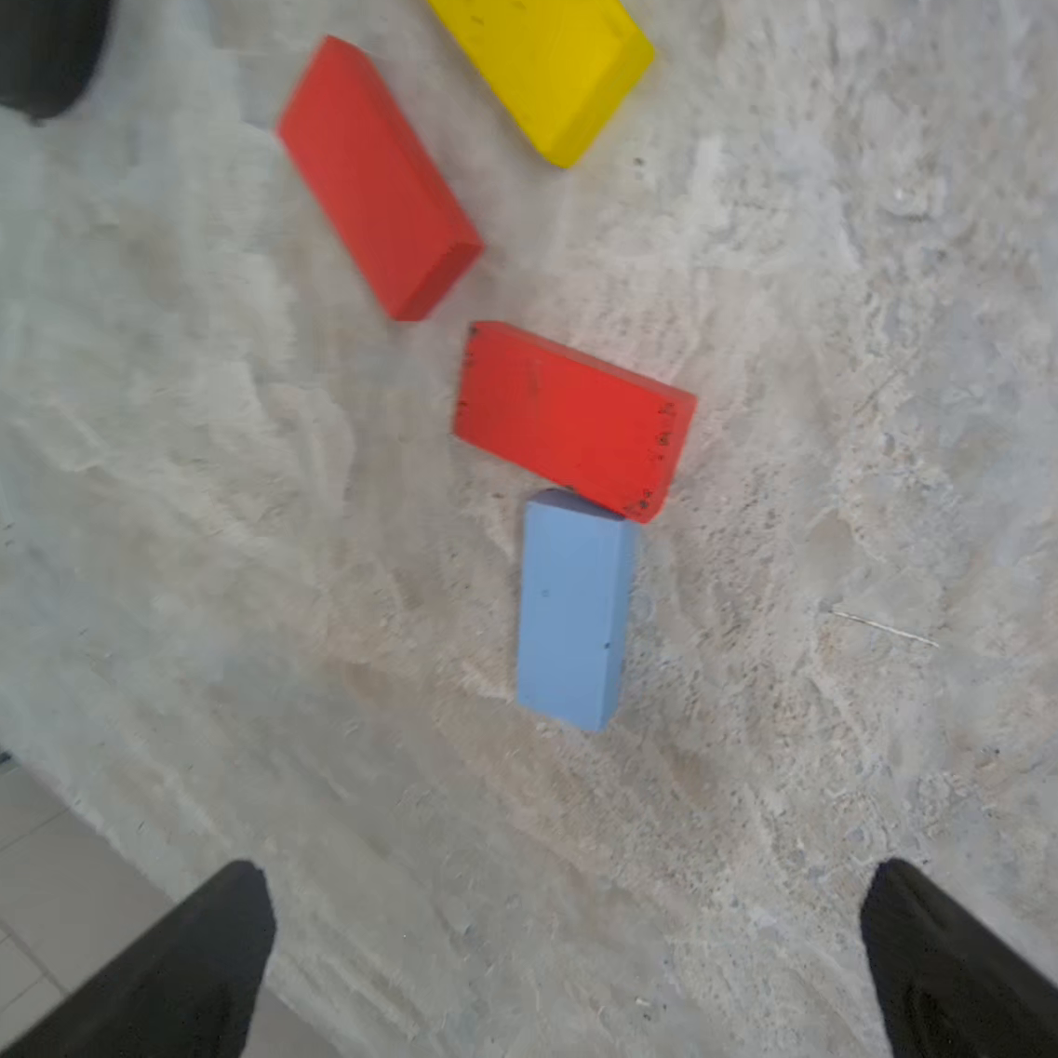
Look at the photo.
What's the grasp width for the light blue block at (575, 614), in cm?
It measures about 3.0 centimeters.
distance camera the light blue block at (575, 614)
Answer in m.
0.168 meters, roughly.
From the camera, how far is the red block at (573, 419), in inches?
6.0 inches from the camera.
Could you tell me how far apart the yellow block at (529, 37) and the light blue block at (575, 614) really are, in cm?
Somewhere around 12.4 centimeters.
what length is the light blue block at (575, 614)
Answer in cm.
Roughly 6.2 centimeters at its longest.
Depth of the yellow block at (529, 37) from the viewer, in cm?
About 13.0 centimeters from the camera.
